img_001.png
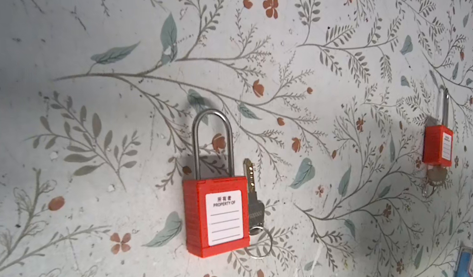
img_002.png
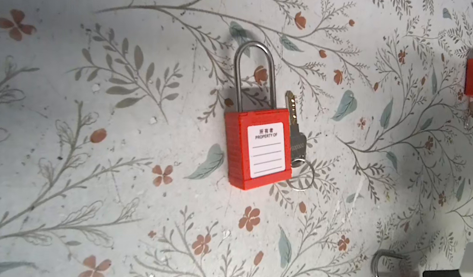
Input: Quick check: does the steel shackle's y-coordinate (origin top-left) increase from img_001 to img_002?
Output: no
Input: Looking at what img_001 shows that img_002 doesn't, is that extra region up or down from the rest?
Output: up
